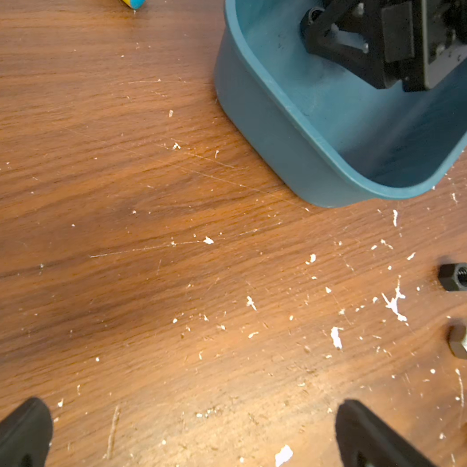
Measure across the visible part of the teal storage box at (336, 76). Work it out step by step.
Physical size ≈ 15.7 cm
Opposite edges: (225, 16), (465, 146)
Size in the image = √((465 − 225)² + (146 − 16)²) = 273 px
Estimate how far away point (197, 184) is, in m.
0.21
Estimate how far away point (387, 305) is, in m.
0.23
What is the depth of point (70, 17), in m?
0.21
